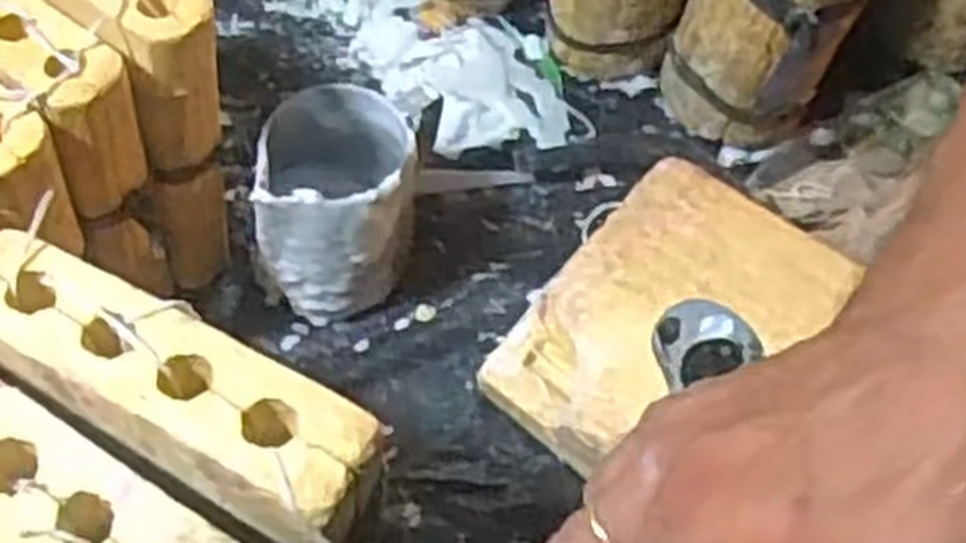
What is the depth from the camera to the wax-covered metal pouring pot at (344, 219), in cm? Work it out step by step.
Edge pixels: (330, 83), (330, 323)
Real size across the view ≈ 13.7 cm
Apparent size = 323 − 83 = 240 px
Focal length ≈ 1130 px
Depth = focal length × real size ÷ apparent size = 1130 × 13.7 ÷ 240 = 64.5 cm
